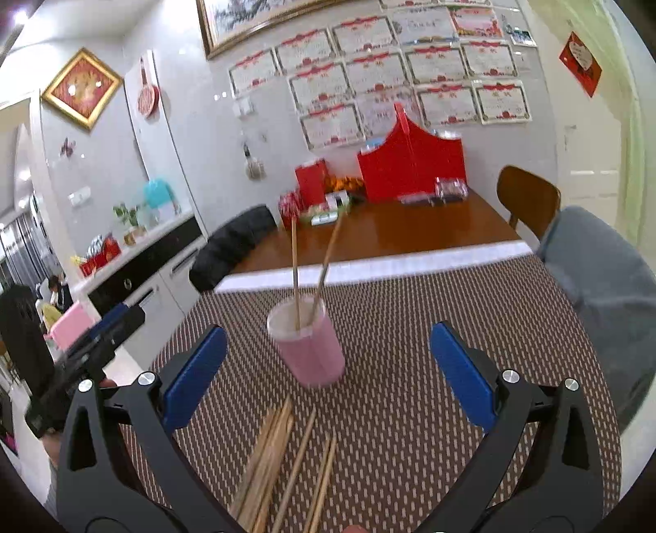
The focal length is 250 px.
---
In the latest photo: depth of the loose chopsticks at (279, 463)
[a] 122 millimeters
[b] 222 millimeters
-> [b] 222 millimeters
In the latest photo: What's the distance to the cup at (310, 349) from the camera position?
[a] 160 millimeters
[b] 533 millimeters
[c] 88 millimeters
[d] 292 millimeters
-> [d] 292 millimeters
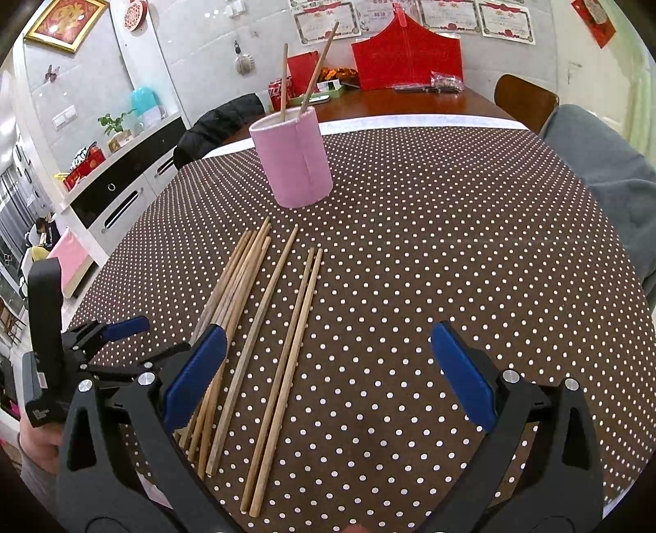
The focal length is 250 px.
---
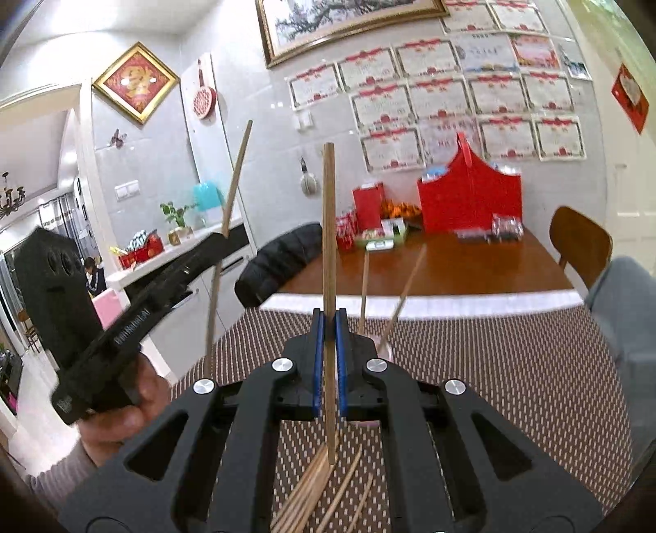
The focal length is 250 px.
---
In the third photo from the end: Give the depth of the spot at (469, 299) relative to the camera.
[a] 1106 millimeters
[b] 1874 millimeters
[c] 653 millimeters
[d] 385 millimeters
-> [d] 385 millimeters
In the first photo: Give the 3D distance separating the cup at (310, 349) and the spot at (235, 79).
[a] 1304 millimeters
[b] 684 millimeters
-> [a] 1304 millimeters
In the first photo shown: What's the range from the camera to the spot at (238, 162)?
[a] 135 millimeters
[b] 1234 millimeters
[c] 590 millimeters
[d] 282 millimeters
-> [b] 1234 millimeters
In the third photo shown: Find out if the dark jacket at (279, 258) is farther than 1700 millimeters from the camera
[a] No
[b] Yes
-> [a] No
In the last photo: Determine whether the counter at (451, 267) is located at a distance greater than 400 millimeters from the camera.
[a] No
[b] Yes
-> [b] Yes
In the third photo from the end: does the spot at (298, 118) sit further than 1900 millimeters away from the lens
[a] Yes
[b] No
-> [b] No
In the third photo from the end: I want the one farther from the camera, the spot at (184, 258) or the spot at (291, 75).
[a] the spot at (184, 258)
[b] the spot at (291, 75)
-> [a] the spot at (184, 258)
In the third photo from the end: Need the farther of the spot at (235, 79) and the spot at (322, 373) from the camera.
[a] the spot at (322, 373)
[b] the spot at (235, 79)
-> [b] the spot at (235, 79)
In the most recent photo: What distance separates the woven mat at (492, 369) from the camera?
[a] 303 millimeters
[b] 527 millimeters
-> [a] 303 millimeters
